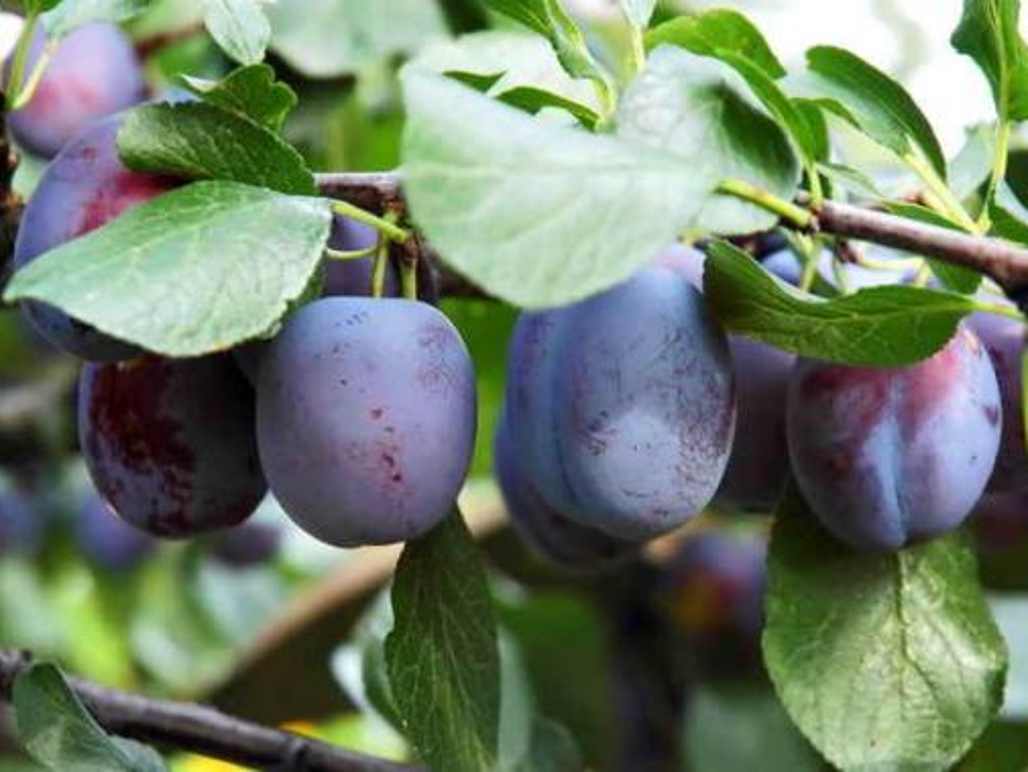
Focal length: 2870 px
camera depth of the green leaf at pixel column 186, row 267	486 mm.
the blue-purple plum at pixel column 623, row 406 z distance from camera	519 mm.
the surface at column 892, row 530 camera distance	545 mm.
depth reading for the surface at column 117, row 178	529 mm.
